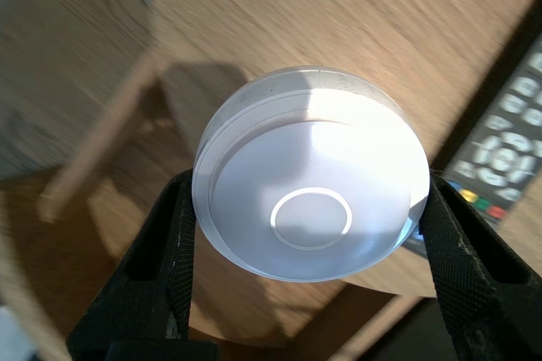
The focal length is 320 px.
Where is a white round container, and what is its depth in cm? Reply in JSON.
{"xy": [319, 145], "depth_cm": 8.3}
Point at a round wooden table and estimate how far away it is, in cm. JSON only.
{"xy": [339, 40], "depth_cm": 18.5}
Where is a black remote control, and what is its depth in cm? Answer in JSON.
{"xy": [515, 125], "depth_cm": 17.4}
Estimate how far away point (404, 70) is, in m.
0.19
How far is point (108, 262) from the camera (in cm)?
31.4
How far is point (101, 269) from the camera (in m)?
0.30
